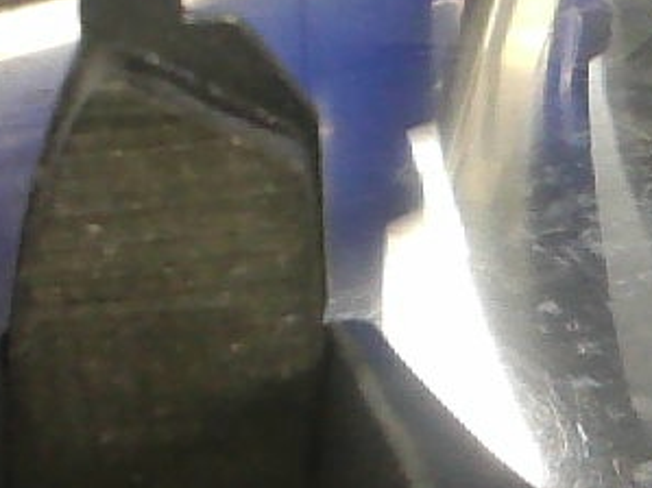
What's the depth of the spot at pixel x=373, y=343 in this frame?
Roughly 4.5 in
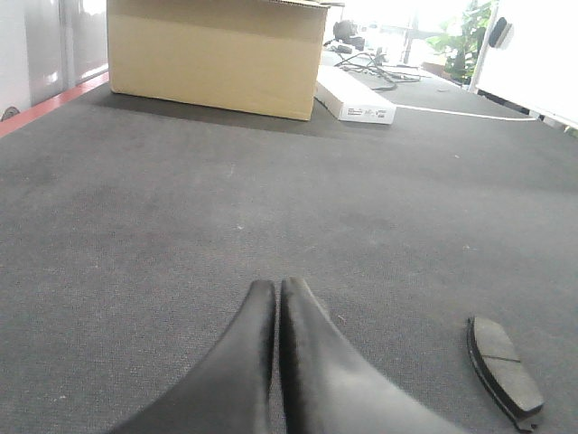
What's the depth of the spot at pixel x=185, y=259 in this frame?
Roughly 17.2 in
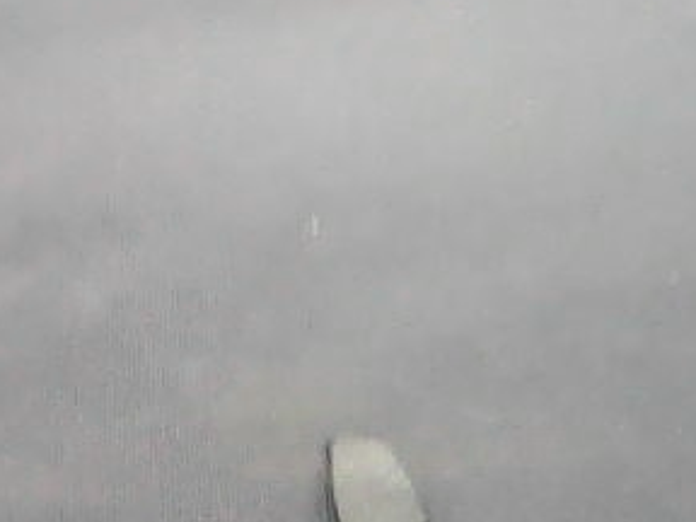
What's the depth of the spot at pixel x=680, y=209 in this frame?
Roughly 24.8 in
